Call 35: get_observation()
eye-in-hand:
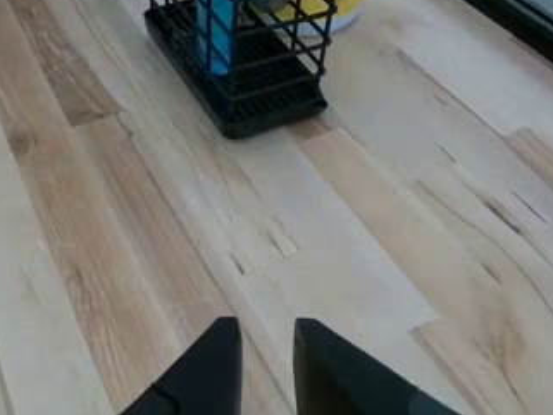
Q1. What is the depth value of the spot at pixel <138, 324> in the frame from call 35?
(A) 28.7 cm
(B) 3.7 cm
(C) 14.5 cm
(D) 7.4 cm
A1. A

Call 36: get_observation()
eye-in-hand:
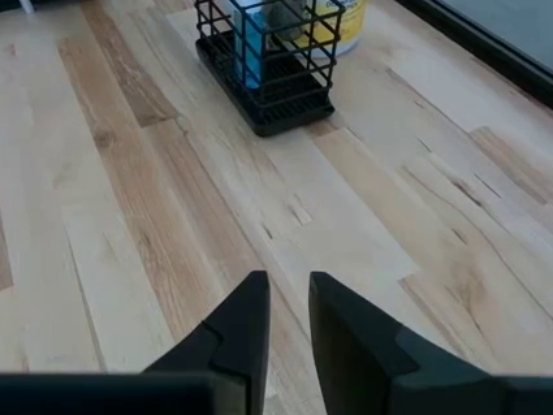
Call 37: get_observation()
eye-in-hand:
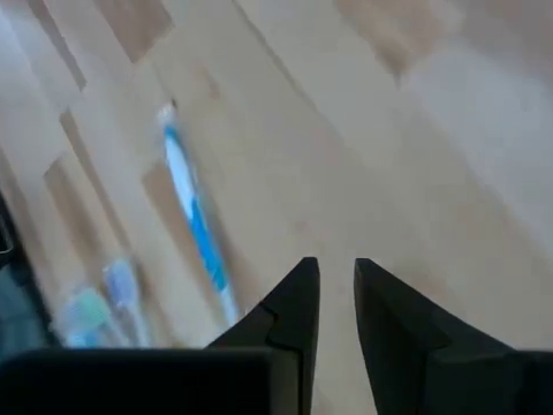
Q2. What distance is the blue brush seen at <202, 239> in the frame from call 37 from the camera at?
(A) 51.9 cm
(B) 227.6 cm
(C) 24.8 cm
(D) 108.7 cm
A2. C

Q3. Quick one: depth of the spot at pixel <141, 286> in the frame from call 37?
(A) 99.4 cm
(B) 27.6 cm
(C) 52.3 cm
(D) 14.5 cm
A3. B

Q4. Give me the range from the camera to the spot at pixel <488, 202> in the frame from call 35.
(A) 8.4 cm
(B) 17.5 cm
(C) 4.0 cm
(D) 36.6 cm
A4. D

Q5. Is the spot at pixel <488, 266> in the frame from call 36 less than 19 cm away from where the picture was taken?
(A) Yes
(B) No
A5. B

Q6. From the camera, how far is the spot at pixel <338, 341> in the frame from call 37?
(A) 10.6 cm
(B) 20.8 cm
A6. B

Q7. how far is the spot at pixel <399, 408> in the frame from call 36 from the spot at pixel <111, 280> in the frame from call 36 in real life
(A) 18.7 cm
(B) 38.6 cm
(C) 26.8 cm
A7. C

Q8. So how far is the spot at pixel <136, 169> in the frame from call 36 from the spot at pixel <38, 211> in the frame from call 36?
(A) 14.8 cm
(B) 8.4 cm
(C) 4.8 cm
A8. B

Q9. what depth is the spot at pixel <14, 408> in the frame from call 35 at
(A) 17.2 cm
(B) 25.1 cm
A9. B

